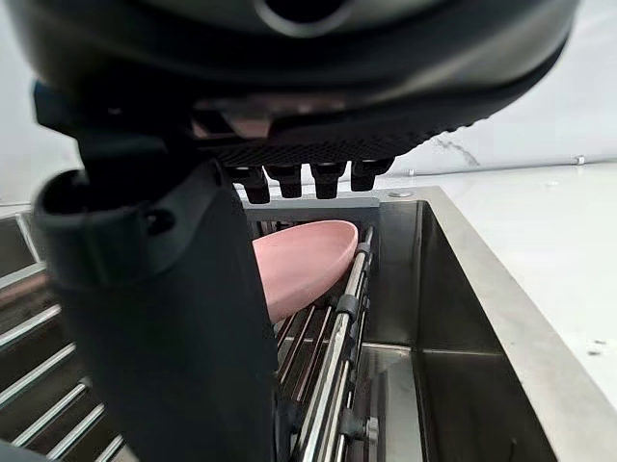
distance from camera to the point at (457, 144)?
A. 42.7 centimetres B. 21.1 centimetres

A.

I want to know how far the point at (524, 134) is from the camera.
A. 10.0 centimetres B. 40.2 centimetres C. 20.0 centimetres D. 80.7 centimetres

B.

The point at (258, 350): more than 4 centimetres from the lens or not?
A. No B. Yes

B.

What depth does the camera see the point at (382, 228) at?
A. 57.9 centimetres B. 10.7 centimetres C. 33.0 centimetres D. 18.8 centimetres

C.

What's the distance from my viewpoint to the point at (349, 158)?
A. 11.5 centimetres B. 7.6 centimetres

B.

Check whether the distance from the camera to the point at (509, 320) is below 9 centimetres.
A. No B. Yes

A.

